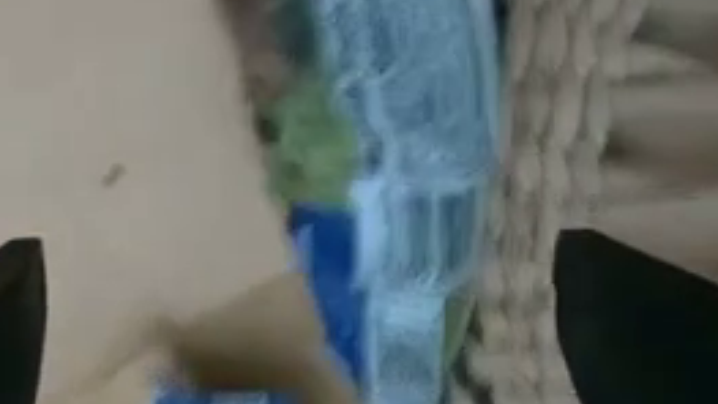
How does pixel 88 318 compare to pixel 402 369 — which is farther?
pixel 88 318

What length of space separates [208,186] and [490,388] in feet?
0.22

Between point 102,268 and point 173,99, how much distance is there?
5.0cm

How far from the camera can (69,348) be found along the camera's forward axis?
21.2 centimetres

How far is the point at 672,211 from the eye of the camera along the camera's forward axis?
0.15 metres

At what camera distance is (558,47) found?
14.1cm

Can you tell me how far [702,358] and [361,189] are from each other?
5.7 cm

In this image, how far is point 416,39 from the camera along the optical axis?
0.12 metres

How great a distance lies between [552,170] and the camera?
15.3 cm

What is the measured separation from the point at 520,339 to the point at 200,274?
66 millimetres

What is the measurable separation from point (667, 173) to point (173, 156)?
0.292ft

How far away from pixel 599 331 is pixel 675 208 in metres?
0.06

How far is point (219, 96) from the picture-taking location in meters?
0.17

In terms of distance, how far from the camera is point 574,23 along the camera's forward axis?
0.453 ft

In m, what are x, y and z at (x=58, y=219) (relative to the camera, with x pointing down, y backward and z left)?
(0.004, -0.190, 0.067)

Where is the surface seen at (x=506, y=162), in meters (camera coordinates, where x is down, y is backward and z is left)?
(-0.007, -0.153, -0.024)

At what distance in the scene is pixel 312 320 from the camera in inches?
7.50

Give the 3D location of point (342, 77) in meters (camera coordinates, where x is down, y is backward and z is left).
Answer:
(-0.018, -0.125, 0.003)

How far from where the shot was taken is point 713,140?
5.75 inches
